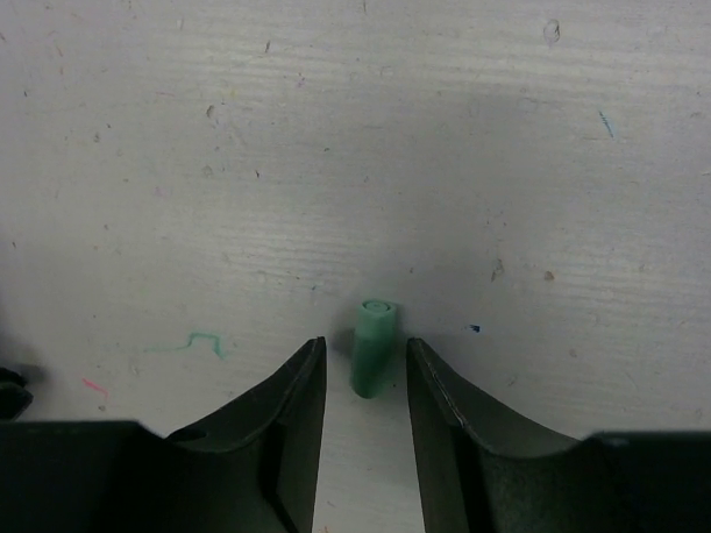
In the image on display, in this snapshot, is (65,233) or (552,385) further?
(65,233)

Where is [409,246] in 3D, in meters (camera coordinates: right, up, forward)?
(0.017, 0.006, 0.141)

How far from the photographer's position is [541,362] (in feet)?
0.462

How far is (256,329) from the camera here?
0.163 m

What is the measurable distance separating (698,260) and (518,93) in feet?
0.221

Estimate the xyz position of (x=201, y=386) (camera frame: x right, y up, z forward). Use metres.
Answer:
(-0.059, -0.046, 0.177)

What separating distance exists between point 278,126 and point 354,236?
41 millimetres

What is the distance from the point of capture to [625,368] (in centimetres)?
13.5

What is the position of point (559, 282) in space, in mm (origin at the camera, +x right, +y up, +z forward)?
(60, -5, 133)

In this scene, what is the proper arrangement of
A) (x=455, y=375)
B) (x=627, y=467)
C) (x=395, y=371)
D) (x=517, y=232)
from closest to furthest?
(x=627, y=467)
(x=455, y=375)
(x=517, y=232)
(x=395, y=371)

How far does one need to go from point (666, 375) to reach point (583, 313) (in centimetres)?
3.1

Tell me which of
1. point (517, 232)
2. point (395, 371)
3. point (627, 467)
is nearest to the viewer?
point (627, 467)

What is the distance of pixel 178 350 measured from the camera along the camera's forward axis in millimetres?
175

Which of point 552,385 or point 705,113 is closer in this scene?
point 705,113

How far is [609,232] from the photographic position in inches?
4.94

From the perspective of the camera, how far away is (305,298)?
15.5 centimetres

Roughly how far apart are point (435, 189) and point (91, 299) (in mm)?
137

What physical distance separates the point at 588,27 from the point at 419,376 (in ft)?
0.328

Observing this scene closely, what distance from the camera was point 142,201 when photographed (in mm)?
160

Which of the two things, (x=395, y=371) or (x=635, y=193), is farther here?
(x=395, y=371)

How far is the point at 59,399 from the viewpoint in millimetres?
198

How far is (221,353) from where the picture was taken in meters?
0.170

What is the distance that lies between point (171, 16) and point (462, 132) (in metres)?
0.094
